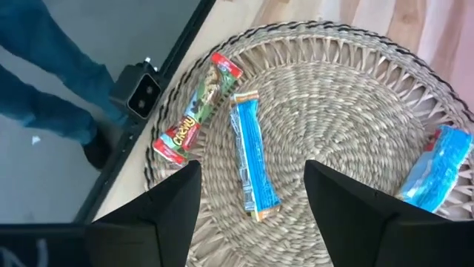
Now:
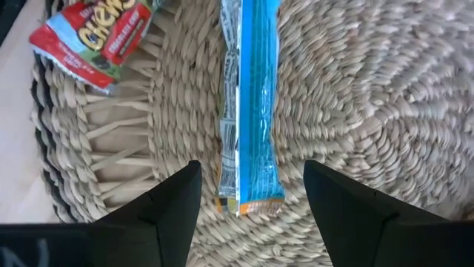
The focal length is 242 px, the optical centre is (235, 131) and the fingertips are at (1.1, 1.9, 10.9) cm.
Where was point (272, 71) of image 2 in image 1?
[260, 141]
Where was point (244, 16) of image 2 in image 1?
[241, 119]
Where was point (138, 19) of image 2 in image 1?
[196, 129]
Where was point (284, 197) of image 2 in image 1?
[283, 206]
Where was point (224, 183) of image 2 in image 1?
[246, 201]
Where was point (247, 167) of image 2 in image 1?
[257, 188]
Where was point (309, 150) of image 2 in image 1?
[290, 178]
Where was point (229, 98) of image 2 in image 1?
[241, 156]
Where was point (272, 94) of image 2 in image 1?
[263, 152]
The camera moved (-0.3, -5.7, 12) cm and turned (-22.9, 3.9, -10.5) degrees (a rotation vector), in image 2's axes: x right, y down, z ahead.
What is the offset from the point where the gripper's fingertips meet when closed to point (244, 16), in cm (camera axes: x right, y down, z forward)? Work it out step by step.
In image 1: (241, 119)
Lens distortion: small
Without the rotation = (241, 119) rotated by (22.9, -3.9, 10.5) degrees = (236, 15)
Parallax in x = 236 − 244 = -8 px, too small to triangulate
Estimated depth ≈ 10.8 cm
Right of the camera = (x − centre x) × depth / focal length = (244 − 235) × 10.8 / 242 = 0.4 cm
Down from the camera = (y − centre y) × depth / focal length = (16 − 131) × 10.8 / 242 = -5.1 cm
Offset = (right, down, depth) − fingertips = (0.4, -5.1, 10.8) − (1.1, 1.9, 10.9) = (-0.7, -7.0, -0.1) cm
Would the fingertips close on that exact spot? no
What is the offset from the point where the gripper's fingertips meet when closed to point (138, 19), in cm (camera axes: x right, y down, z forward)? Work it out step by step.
In image 1: (196, 129)
Lens distortion: small
Without the rotation = (196, 129) rotated by (22.9, -3.9, 10.5) degrees = (185, 16)
Parallax in x = 185 − 138 = 47 px
Pixels from centre = 185 − 235 = -50 px
Depth = (focal length × move right − pixels from centre × move ahead) / parallax = (242 × (-0.3) − (-50) × 12) / 47 = (-72.6 − (-600)) / 47 = 527.4 / 47 = 11.2 cm
Right of the camera = (x − centre x) × depth / focal length = (138 − 235) × 11.2 / 242 = -4.5 cm
Down from the camera = (y − centre y) × depth / focal length = (19 − 131) × 11.2 / 242 = -5.2 cm
Offset = (right, down, depth) − fingertips = (-4.5, -5.2, 11.2) − (1.1, 1.9, 10.9) = (-5.6, -7.1, 0.3) cm
Would the fingertips close on that exact spot? no
